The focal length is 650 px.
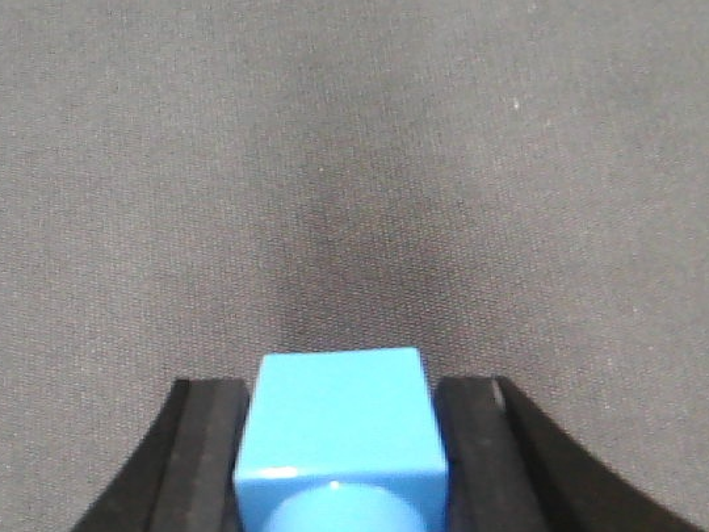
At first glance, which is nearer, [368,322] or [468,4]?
[368,322]

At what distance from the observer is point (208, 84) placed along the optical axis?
0.30 m

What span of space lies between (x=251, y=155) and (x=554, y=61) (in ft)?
0.48

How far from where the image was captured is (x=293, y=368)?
0.10 metres

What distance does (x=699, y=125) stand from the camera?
292 mm

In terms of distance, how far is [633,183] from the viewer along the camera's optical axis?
287 mm

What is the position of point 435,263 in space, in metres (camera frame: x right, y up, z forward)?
(0.035, 0.001, 0.282)

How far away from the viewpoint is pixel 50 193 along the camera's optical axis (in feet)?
0.97

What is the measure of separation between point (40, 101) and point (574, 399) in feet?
0.91

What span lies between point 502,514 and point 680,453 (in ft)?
0.71

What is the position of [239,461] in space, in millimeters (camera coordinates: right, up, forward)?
(-15, -25, 85)

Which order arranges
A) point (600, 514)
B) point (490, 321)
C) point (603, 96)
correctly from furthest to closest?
point (603, 96) > point (490, 321) > point (600, 514)

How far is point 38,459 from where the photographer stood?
0.27m

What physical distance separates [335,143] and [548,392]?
141 mm

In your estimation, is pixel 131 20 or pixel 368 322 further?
pixel 131 20

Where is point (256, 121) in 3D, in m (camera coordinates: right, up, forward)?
(-0.046, 0.067, 0.300)

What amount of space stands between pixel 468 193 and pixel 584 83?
0.248 feet

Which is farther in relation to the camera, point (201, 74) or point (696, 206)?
point (201, 74)

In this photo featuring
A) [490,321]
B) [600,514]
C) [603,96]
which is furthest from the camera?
[603,96]

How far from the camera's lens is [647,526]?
70 millimetres

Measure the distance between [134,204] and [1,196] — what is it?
0.06 meters

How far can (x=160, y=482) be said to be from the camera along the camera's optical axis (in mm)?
84

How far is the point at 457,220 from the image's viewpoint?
0.938 ft
